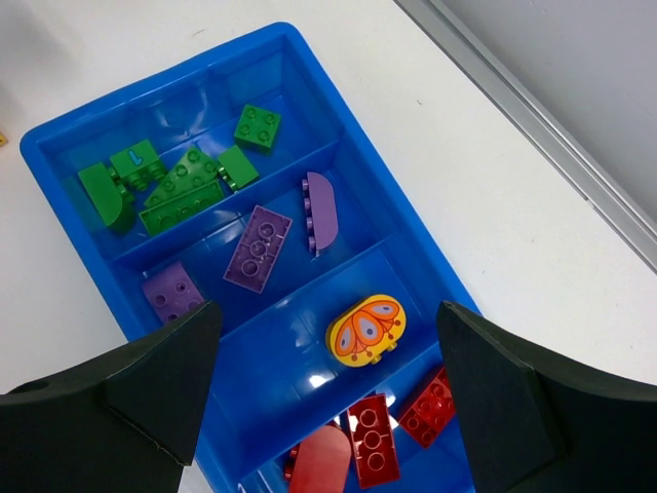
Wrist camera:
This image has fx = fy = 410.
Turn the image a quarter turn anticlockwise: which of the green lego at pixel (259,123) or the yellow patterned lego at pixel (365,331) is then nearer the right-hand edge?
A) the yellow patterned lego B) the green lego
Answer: A) the yellow patterned lego
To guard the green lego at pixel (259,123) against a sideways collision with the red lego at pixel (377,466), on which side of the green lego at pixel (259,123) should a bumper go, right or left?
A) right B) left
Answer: A) right
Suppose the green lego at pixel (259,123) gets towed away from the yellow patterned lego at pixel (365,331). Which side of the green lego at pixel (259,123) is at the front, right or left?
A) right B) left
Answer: B) left
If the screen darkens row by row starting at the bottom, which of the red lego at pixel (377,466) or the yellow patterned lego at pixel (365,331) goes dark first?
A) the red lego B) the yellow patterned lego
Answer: A) the red lego
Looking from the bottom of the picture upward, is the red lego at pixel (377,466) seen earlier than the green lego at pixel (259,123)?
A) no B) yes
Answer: B) yes
